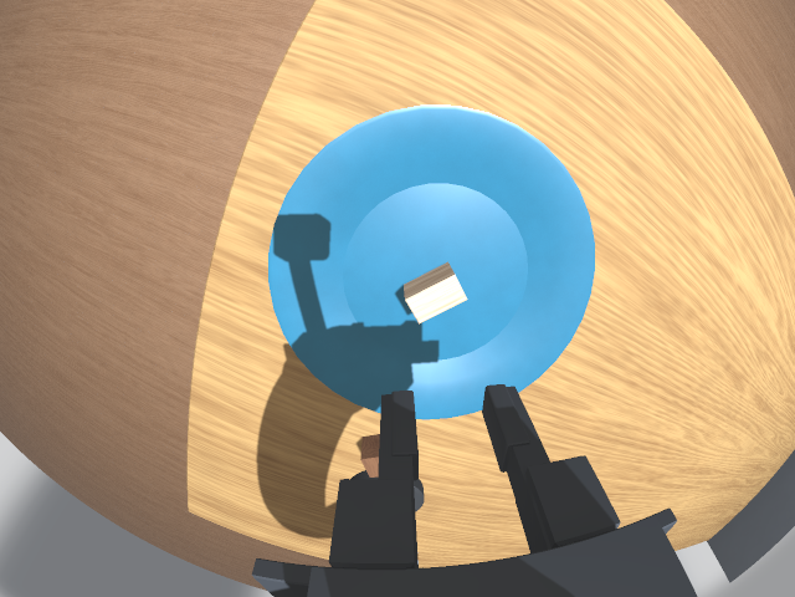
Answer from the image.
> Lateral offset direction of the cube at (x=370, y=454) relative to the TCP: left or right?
Left.
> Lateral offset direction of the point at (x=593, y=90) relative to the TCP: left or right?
Right.
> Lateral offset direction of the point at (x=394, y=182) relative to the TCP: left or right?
Left.
